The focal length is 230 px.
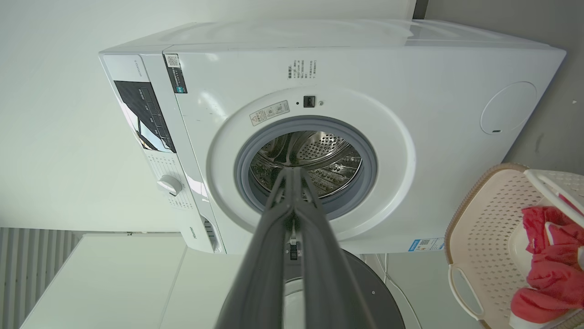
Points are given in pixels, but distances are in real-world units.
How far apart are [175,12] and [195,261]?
1.241 m

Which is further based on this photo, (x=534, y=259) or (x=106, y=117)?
(x=106, y=117)

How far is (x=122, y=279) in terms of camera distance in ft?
4.057

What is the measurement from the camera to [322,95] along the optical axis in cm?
42.2

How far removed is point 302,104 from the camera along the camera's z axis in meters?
0.434

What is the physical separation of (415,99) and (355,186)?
0.268 meters

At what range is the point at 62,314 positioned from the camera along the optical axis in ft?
3.562

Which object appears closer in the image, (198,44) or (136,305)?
(198,44)

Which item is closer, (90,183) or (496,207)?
(496,207)

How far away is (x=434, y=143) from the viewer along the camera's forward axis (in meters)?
0.468

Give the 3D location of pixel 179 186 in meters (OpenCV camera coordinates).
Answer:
(-0.269, 0.061, 0.548)

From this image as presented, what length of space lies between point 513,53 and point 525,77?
0.064 metres

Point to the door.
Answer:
(365, 292)

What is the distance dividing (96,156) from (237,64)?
47.30 inches

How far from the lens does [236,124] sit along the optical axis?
0.454 meters

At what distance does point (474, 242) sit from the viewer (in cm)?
51.5

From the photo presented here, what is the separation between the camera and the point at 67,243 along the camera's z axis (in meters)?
1.510

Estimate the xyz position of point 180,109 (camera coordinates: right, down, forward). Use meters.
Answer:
(-0.205, -0.097, 0.424)
